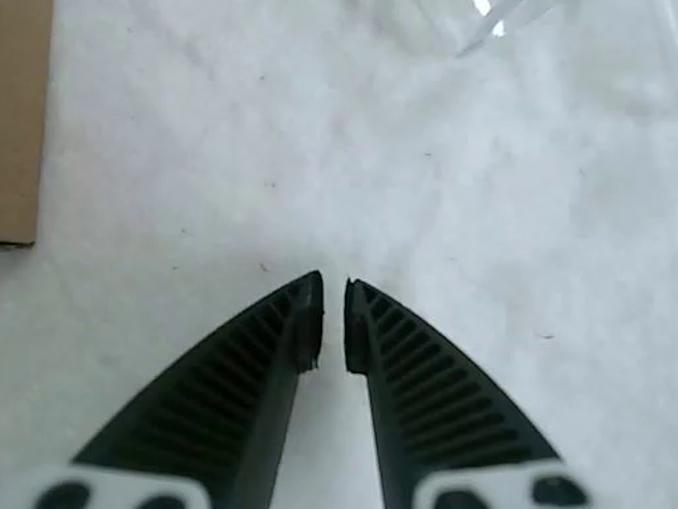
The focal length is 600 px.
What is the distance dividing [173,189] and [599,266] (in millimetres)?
131

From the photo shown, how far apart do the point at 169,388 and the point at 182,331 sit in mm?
74

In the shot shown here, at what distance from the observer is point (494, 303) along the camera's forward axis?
0.181 meters

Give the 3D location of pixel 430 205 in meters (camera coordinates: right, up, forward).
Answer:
(0.028, 0.015, 0.181)

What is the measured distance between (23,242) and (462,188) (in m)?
0.126

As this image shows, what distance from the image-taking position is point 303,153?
17.6 cm

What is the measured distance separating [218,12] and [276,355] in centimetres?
11.8

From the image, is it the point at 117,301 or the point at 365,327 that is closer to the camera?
the point at 365,327

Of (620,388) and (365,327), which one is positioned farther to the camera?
(620,388)

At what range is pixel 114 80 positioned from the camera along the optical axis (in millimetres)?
181

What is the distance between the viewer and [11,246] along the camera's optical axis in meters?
0.172

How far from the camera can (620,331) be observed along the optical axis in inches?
7.12

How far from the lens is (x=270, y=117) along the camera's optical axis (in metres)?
0.177

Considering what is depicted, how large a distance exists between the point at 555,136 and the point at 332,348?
0.096 m

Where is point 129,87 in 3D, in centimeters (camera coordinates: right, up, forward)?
(-6.3, 5.0, 18.0)

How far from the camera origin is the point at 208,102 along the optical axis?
18.0cm

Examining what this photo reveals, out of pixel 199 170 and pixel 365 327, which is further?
pixel 199 170

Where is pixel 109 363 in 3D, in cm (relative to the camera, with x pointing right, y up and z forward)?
(-6.5, -3.1, 17.3)

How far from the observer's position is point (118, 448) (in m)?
0.090

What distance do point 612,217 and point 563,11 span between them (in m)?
0.068

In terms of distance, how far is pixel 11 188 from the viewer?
0.158 metres
